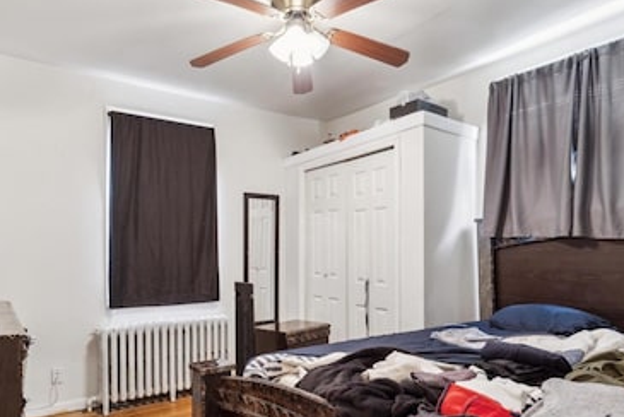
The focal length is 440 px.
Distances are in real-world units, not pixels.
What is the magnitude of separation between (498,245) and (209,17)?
248cm

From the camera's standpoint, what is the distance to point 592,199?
2723mm

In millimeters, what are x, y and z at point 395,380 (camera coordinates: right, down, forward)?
(270, 557, 1373)

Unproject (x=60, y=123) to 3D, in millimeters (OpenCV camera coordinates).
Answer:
(-1932, -631, 3492)

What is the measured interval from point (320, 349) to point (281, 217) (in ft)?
8.51

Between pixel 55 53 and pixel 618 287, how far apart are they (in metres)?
4.04

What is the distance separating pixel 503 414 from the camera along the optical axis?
1080mm

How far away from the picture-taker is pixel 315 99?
14.2ft

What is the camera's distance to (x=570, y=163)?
282 cm

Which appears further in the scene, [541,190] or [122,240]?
[122,240]

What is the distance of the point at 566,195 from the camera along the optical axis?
111 inches

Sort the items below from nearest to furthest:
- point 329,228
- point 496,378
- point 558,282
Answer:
point 496,378, point 558,282, point 329,228

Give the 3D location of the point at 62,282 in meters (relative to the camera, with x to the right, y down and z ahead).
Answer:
(-1.91, 0.58, 3.36)

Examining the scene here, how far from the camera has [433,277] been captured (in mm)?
3150

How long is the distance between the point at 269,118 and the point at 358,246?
1.71 metres

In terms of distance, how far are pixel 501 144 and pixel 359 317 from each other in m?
1.72

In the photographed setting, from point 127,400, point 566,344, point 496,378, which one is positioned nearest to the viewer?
point 496,378

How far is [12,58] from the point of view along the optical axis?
3353mm

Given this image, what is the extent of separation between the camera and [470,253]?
3.42 m

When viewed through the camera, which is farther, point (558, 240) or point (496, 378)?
point (558, 240)

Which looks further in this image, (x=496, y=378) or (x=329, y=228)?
(x=329, y=228)

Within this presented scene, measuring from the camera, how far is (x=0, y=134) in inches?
128

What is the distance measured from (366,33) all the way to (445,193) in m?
1.24
